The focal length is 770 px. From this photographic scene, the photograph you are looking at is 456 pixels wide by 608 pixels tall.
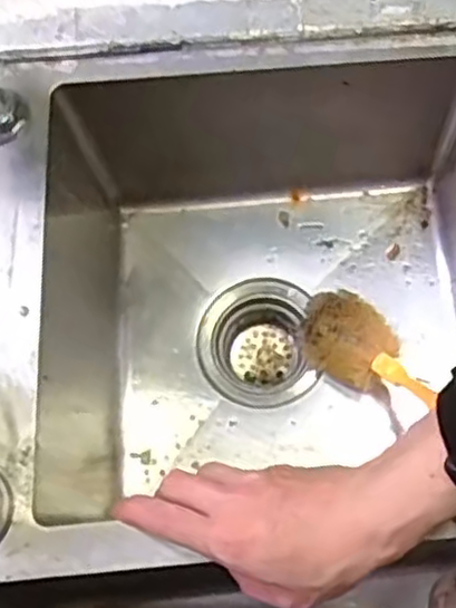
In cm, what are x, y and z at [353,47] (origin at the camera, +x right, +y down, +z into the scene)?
(9.1, -18.6, 54.1)

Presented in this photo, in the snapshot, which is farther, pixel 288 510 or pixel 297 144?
pixel 297 144

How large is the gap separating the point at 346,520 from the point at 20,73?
378mm

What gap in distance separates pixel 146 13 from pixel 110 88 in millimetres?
62

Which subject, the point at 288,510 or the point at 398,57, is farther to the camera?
the point at 398,57

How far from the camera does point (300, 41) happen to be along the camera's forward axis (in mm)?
545

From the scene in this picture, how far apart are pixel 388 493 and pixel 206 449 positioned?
10.95 inches

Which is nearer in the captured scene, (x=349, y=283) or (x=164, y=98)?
(x=164, y=98)

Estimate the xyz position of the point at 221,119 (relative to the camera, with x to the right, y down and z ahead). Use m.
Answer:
(-0.005, -0.146, 0.605)

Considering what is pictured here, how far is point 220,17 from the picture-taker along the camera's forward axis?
21.63 inches

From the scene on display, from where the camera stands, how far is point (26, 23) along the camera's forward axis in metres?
0.563

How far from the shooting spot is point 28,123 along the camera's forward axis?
1.787 feet

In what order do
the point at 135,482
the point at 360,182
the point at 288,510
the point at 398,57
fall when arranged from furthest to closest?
the point at 360,182 → the point at 135,482 → the point at 398,57 → the point at 288,510

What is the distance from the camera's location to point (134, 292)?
683mm

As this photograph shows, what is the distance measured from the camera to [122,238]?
70.5 centimetres

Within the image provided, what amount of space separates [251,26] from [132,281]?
9.89 inches

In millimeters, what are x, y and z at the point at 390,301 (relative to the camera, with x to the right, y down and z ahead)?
(144, -3, 671)

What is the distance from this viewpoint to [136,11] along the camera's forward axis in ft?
1.833

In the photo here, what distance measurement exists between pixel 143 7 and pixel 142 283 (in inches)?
9.10

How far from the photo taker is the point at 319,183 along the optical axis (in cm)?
69.8

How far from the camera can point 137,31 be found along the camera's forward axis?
55.1 centimetres

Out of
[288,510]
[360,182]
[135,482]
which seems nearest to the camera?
[288,510]

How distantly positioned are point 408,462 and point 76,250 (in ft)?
1.273
